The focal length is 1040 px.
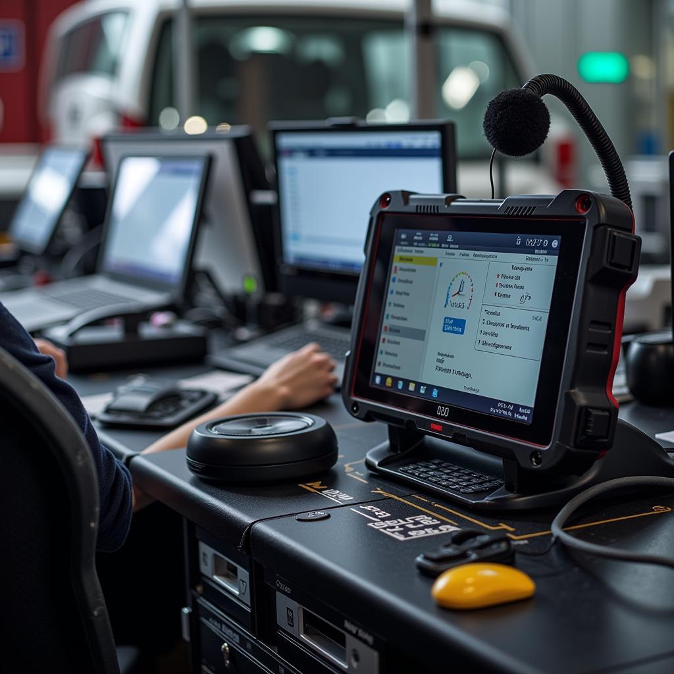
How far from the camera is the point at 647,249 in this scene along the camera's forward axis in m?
2.99

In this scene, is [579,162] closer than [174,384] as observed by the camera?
No

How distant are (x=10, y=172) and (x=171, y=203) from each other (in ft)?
14.3

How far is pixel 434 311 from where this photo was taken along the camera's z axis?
114 cm

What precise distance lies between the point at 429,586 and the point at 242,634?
392 millimetres

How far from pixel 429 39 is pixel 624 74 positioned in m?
5.21

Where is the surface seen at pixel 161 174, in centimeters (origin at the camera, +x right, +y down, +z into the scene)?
(-38, -35, 225)

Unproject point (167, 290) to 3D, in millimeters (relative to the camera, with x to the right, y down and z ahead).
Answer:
(-351, -96, 2162)

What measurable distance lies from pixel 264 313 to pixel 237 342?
139mm

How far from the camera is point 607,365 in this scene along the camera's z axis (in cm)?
96

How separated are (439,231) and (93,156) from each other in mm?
2920

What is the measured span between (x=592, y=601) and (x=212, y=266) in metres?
1.76

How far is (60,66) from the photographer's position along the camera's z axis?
4.93 meters

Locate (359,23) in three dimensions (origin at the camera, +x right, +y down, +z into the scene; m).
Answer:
(0.09, -1.30, 4.32)

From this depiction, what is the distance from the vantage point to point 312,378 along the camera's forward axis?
60.6 inches

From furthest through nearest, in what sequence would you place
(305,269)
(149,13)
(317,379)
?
1. (149,13)
2. (305,269)
3. (317,379)

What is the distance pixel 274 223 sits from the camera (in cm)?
210

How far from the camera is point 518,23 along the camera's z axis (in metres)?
7.06

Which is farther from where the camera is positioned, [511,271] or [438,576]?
[511,271]

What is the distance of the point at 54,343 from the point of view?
2025 mm

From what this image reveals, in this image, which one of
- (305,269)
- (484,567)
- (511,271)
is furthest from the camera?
(305,269)

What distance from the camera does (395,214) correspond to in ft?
3.98

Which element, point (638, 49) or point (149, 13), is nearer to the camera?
point (149, 13)
